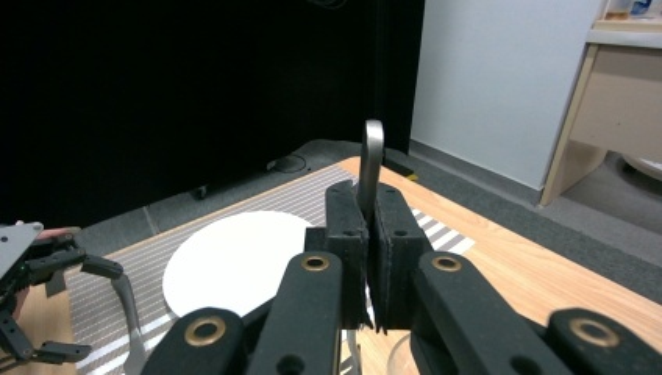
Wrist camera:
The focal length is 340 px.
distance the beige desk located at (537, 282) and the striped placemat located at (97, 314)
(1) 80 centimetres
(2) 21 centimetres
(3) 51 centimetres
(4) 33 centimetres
(3)
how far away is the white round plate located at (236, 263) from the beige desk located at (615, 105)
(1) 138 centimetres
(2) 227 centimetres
(1)
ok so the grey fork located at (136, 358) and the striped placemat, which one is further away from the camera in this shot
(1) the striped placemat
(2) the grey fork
(1)
